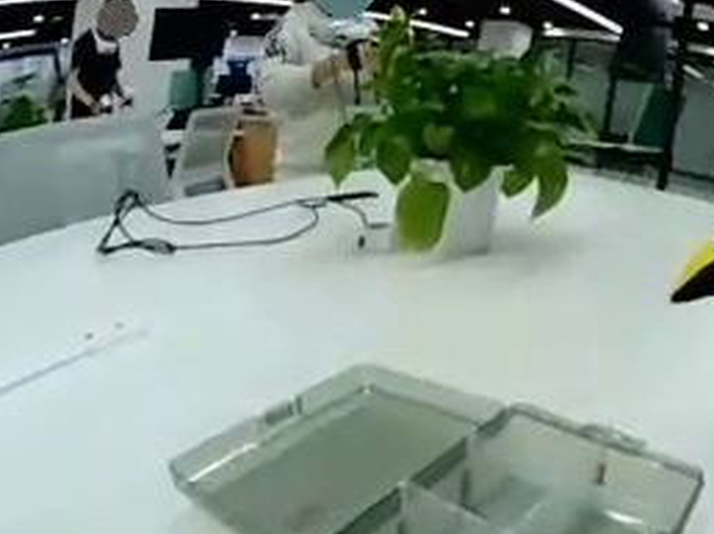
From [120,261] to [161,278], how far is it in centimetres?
12.4

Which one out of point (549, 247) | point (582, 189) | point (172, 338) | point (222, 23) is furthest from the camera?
point (222, 23)

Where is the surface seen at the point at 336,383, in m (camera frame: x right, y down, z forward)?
(-0.014, 0.072, 0.366)

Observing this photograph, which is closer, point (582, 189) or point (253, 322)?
point (253, 322)

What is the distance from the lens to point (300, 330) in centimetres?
52.7

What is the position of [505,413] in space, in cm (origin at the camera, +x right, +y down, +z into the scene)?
(8.0, 8.0, 30.3)

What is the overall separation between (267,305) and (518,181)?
1.269 ft

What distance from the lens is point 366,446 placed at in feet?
1.009

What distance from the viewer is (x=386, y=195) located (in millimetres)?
1153

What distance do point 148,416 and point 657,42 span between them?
2133 millimetres

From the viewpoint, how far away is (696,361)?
1.528 ft

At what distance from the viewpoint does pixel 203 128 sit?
2.705 m

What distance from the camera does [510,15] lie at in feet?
17.778

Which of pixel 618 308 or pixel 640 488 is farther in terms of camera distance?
pixel 618 308

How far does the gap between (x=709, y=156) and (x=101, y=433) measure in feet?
17.522

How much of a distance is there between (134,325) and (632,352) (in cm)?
47.8

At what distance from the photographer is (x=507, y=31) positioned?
5290 mm

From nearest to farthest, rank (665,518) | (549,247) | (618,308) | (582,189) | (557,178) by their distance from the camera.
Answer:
(665,518) → (618,308) → (557,178) → (549,247) → (582,189)

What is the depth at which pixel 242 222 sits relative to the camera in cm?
95.7

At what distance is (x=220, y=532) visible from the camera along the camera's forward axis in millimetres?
276

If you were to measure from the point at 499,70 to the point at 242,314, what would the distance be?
1.344ft

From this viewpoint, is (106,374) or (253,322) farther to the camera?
(253,322)

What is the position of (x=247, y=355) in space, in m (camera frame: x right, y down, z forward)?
(-0.092, 0.068, 0.477)
